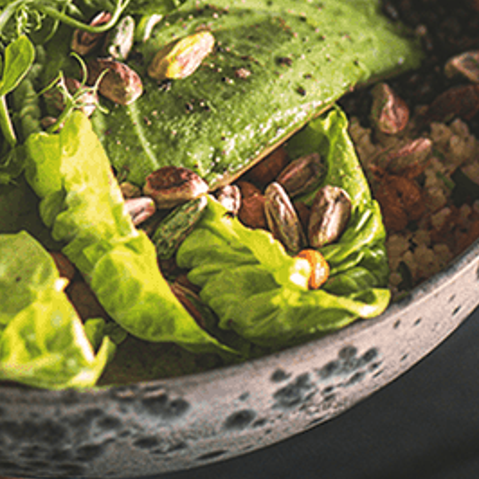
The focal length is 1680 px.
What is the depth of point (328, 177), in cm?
34.1
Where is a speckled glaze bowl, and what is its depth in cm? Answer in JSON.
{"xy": [224, 389], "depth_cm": 30.8}
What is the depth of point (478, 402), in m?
0.469
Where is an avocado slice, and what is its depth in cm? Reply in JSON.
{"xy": [251, 72], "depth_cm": 35.2}
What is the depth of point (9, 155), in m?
0.335
